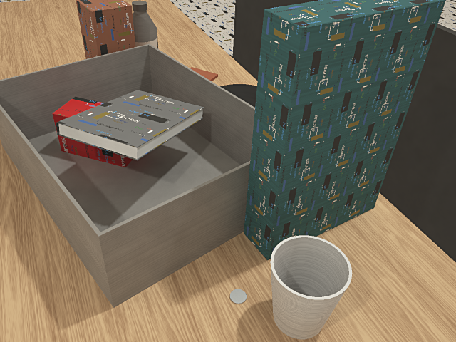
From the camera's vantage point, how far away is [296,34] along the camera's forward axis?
376 mm

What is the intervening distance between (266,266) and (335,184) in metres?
0.14

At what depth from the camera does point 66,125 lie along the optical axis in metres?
0.57

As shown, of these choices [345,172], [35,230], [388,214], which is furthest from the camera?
[388,214]

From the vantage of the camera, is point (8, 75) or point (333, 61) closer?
point (333, 61)

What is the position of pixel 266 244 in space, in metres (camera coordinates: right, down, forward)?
(0.049, 0.095, 0.545)

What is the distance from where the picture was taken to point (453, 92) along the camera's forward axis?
0.87 metres

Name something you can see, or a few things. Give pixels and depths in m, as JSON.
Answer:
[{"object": "box", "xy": [330, 110], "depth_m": 0.452}, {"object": "book", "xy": [131, 123], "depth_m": 0.595}]

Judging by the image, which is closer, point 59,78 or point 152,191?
point 152,191

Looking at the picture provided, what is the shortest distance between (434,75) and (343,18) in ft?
2.02

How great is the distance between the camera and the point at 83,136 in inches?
22.19

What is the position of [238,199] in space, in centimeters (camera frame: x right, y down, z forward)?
(1.3, 3.7, 54.6)

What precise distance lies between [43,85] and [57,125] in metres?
0.18

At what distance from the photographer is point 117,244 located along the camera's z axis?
0.44 meters

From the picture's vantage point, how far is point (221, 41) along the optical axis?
3071 millimetres

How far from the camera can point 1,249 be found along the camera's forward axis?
55.3 centimetres

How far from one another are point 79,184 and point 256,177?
30.2 centimetres

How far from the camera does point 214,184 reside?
0.50 metres
